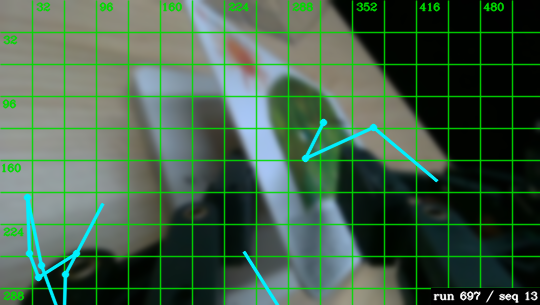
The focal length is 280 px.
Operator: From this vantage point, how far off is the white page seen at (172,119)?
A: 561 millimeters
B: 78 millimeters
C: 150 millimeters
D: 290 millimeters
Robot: C
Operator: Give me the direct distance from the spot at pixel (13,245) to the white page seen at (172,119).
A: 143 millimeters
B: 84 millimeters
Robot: B
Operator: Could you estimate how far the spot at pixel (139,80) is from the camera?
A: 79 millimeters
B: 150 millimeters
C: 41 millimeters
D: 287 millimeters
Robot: B
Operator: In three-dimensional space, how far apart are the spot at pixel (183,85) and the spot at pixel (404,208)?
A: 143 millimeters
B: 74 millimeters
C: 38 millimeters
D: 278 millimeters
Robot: A
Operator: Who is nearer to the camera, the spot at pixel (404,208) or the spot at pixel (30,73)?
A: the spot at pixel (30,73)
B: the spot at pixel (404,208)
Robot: B
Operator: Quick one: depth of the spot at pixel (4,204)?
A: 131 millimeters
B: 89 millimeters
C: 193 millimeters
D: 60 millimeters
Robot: B
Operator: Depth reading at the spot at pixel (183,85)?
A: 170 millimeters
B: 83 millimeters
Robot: A
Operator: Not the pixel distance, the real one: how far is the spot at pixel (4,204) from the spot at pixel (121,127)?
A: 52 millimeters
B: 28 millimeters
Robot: A
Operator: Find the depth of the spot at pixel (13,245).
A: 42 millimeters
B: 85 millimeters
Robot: B
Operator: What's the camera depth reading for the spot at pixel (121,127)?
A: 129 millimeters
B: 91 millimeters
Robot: A
